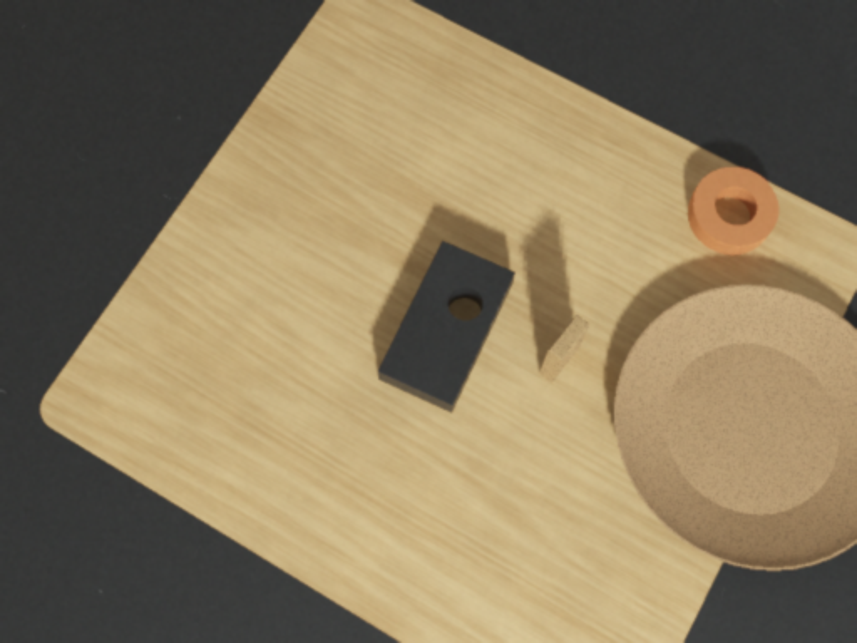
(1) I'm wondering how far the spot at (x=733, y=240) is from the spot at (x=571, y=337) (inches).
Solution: approx. 7in
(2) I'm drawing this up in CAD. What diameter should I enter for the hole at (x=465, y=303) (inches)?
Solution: approx. 1in
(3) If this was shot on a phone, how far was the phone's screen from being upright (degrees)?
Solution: approx. 72 degrees
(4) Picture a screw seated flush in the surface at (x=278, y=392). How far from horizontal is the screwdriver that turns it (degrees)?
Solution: approx. 90 degrees
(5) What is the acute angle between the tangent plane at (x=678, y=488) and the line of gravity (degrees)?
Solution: approx. 68 degrees
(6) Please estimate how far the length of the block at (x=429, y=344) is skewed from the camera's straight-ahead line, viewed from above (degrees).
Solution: approx. 25 degrees
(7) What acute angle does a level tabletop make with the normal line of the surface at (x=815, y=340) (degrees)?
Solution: approx. 66 degrees
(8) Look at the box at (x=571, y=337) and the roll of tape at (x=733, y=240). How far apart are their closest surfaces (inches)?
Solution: approx. 5in
